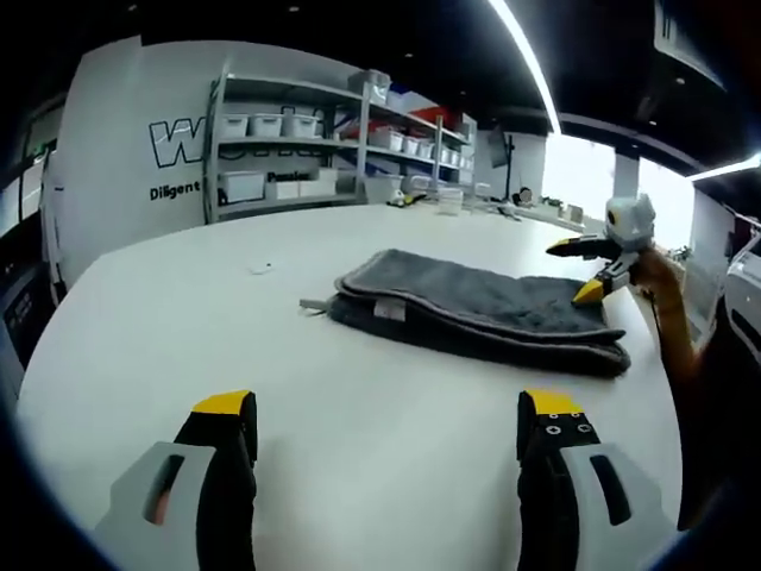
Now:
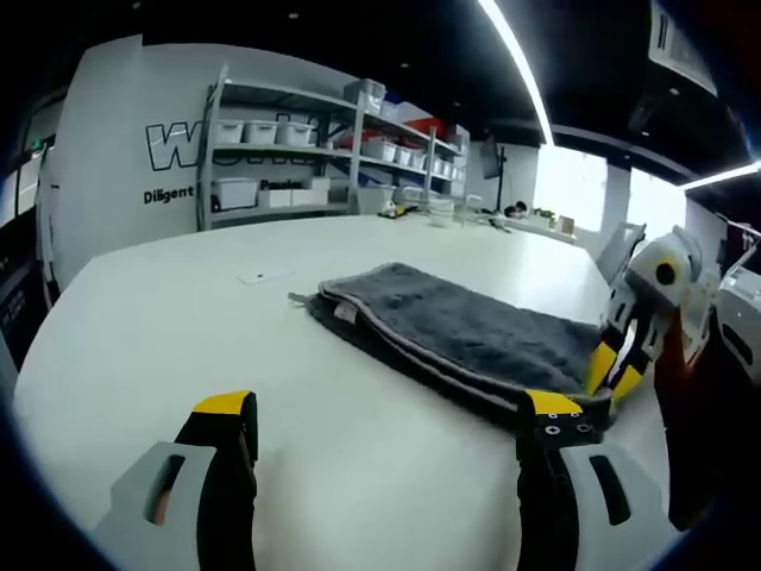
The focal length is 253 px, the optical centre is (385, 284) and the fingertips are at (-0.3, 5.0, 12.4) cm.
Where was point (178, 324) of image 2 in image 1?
[185, 317]
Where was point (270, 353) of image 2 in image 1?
[277, 346]
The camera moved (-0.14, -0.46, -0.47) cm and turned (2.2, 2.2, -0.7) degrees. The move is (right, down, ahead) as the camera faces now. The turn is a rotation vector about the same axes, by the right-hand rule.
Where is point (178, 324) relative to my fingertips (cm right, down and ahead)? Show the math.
Same point in image 1: (185, 317)
Lens distortion: too large to triangulate
Estimated depth: about 22.4 cm
Right of the camera: about -24.7 cm
Down from the camera: about 4.8 cm
From the fingertips = (right, down, depth) - fingertips = (-24.7, 4.8, 22.4) - (-0.3, 5.0, 12.4) = (-24.4, -0.2, 10.0) cm
Between the fingers? no
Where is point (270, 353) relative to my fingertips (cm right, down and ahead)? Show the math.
Same point in image 1: (277, 346)
Lens distortion: small
Corrected for the turn = (277, 346) rotated by (-2.2, -2.2, 0.7) degrees = (263, 356)
Disparity in x = 263 - 270 = -7 px, too small to triangulate
Estimated depth: about 21.3 cm
Right of the camera: about -10.8 cm
Down from the camera: about 6.5 cm
From the fingertips = (right, down, depth) - fingertips = (-10.8, 6.5, 21.3) - (-0.3, 5.0, 12.4) = (-10.5, 1.5, 8.9) cm
Between the fingers? no
